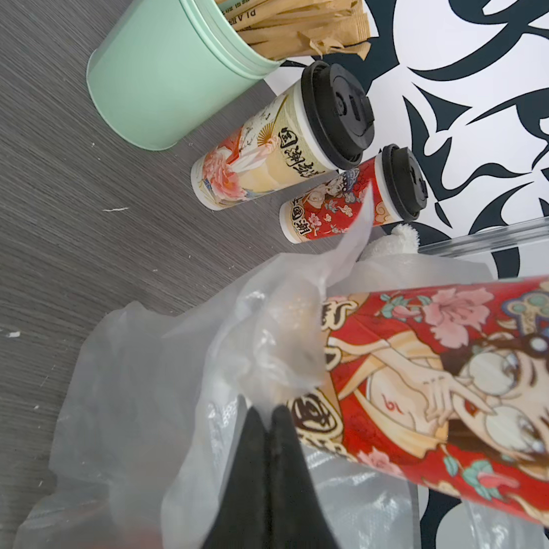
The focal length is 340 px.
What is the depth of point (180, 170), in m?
0.36
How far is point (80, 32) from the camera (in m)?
0.30
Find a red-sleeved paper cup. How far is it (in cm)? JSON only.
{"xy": [538, 395], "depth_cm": 7.6}
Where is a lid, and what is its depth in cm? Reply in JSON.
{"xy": [401, 168], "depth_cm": 36.6}
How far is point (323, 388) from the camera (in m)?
0.11
